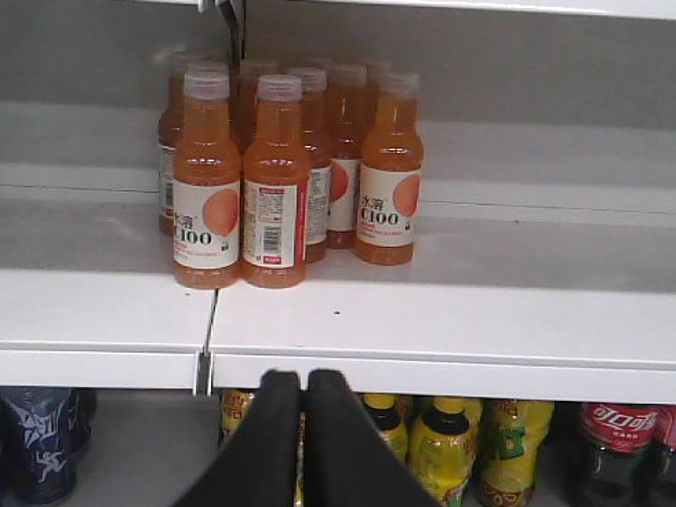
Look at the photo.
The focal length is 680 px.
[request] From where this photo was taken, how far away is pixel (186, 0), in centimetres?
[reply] 42.9 centimeters.
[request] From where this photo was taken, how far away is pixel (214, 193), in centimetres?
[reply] 60.5 centimeters.
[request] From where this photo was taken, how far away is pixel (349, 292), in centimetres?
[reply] 66.2 centimeters.
